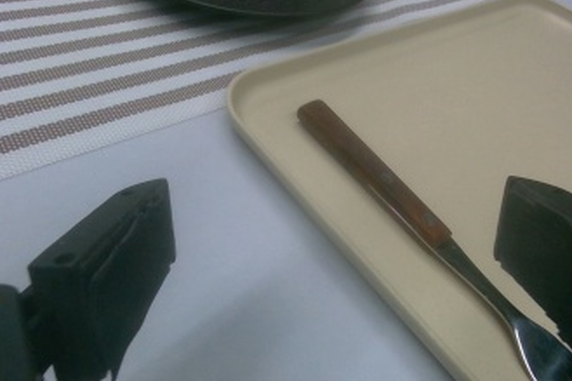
the wooden handle estimated length: 98 mm
depth reading for the striped placemat: 217 mm
the wooden handle compared to the tray, nearer: The wooden handle
est. distance the tray at x=501, y=89 to the fork at x=552, y=364: 195 mm
the wooden handle width: 15 mm
